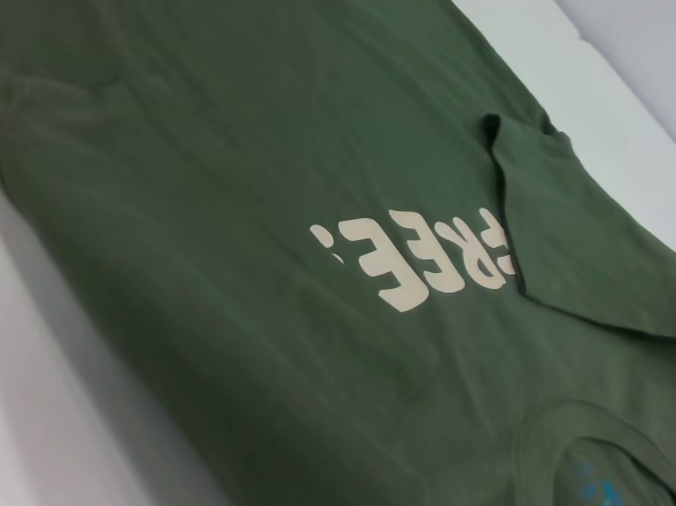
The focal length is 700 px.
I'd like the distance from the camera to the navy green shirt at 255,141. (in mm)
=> 341 mm, roughly.
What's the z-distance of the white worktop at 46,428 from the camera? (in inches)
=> About 8.1 in.
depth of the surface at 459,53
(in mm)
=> It's roughly 572 mm from the lens.
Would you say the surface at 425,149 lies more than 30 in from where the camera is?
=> No.
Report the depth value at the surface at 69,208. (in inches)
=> The surface at 69,208 sits about 9.7 in away.
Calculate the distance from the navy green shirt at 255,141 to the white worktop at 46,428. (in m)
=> My estimate is 0.178 m.
